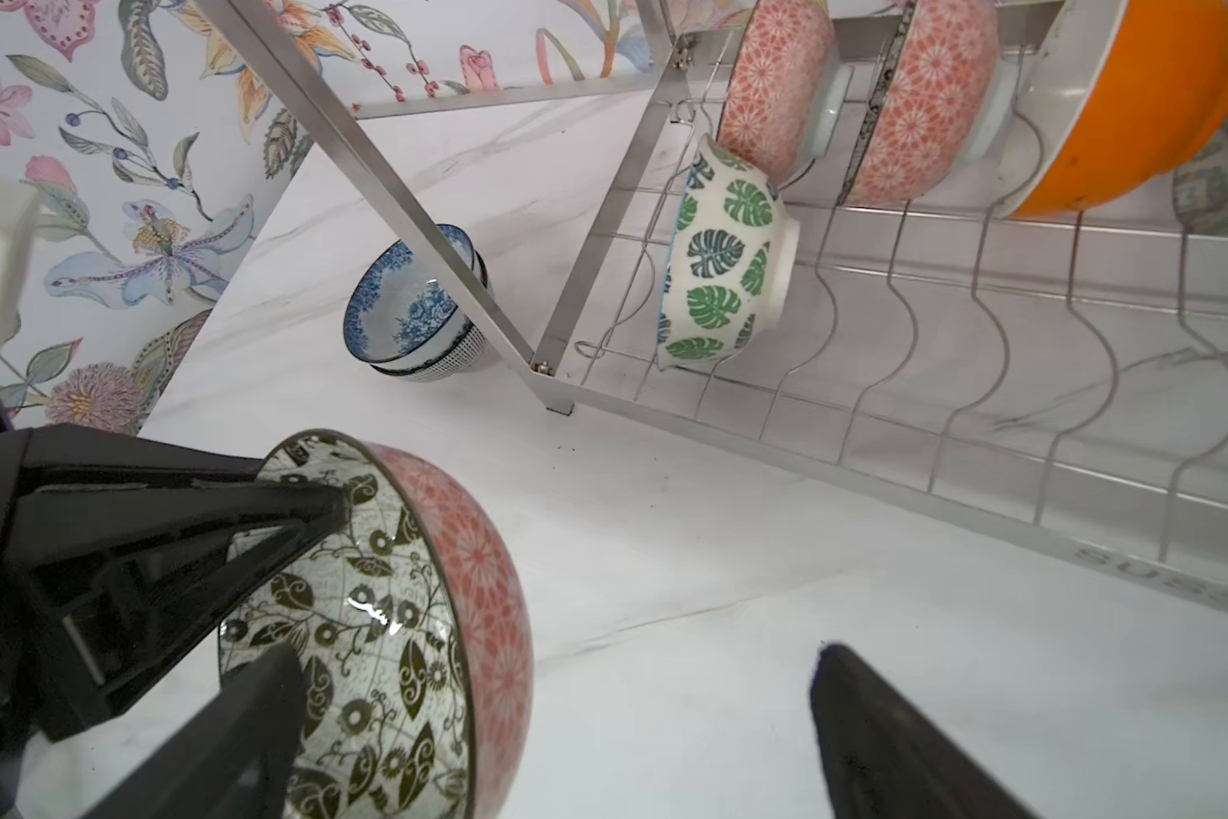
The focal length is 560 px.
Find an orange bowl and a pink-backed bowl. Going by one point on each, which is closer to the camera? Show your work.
Orange bowl: pixel (1138, 72), depth ≈ 22.1 cm
Pink-backed bowl: pixel (789, 44), depth ≈ 29.6 cm
Compare the depths: 22.1 < 29.6
Closer to the camera: orange bowl
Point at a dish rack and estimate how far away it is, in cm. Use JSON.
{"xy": [1098, 384], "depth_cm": 28.4}
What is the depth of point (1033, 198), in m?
0.261
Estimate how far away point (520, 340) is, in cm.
33.3
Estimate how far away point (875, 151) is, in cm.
28.0
